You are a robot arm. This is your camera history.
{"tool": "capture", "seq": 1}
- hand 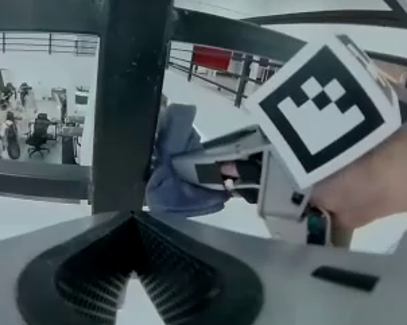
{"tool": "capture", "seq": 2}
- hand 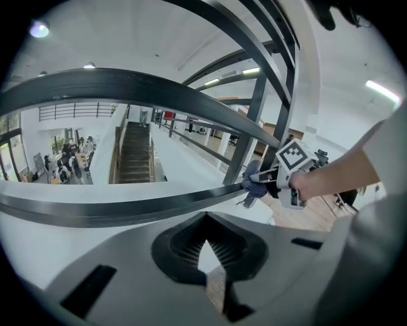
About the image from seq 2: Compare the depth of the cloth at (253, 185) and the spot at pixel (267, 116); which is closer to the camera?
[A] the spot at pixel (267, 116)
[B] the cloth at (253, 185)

[B]

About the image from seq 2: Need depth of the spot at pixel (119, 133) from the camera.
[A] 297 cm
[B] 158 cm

[A]

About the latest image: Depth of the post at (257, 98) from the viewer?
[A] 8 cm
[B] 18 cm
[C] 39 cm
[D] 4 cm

[C]

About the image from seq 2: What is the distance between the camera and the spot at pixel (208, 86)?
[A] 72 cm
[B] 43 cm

[A]

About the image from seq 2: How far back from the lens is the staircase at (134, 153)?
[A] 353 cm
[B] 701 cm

[A]

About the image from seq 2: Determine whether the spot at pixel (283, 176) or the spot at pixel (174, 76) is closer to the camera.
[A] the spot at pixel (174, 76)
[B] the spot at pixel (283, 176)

[B]

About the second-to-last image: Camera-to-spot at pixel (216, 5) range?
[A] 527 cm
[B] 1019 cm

[A]

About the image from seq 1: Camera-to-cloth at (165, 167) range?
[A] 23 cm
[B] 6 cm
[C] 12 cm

[A]

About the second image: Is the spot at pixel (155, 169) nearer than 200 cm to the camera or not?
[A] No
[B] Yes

[A]

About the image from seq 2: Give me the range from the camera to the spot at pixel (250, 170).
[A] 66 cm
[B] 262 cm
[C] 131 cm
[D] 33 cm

[D]

